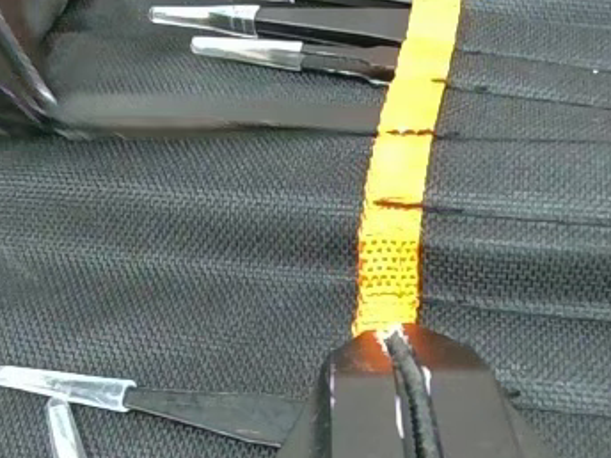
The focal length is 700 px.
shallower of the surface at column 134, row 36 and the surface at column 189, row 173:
surface at column 189, row 173
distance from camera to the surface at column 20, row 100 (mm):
134
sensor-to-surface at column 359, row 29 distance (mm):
146
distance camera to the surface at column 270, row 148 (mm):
128
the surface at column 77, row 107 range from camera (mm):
138
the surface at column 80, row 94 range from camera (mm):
142
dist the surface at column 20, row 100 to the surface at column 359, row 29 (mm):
68
